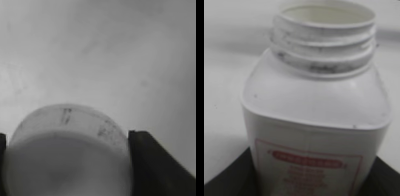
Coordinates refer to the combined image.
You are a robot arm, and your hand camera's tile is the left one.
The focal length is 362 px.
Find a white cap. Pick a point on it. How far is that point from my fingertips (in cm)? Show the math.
Where the fingertips would meet: at (68, 159), depth ≈ 12.1 cm
White cap: at (68, 166), depth ≈ 9.9 cm
Forward = object depth - fingertip depth = 9.9 - 12.1 = -2.2 cm
Right of the fingertips ≈ 0.0 cm
Down from the fingertips ≈ -0.3 cm
Total distance = √(forward² + right² + down²) = √((-2.2)² + 0.0² + (-0.3)²) = 2.2 cm
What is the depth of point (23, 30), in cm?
18.9
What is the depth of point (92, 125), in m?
0.10
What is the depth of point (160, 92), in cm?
19.6
